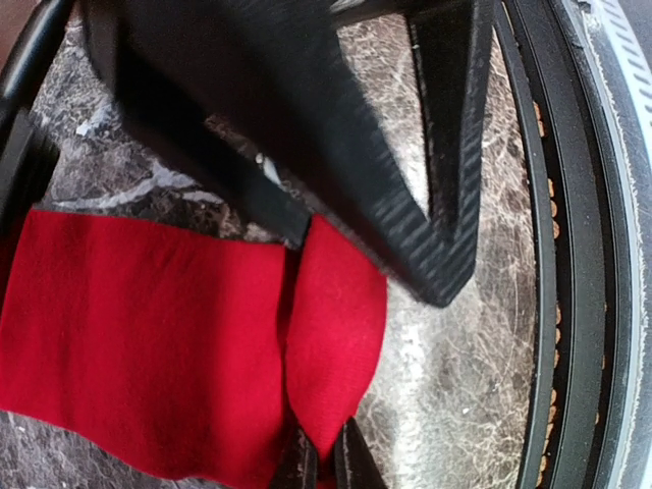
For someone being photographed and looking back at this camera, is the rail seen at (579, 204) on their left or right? left
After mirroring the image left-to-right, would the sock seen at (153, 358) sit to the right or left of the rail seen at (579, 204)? right
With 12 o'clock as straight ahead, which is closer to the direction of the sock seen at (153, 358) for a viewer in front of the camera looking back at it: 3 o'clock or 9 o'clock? 3 o'clock
